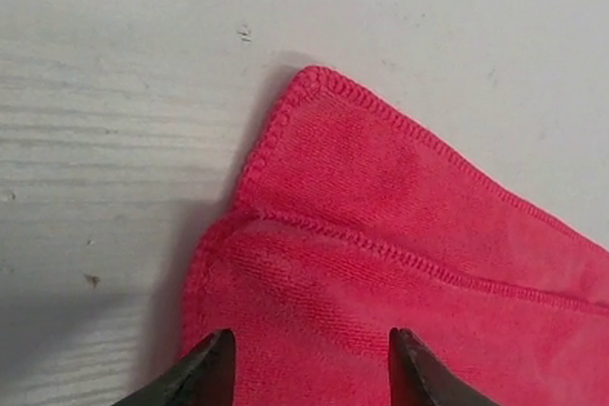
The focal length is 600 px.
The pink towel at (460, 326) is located 12.5 cm from the end effector's fingertips.
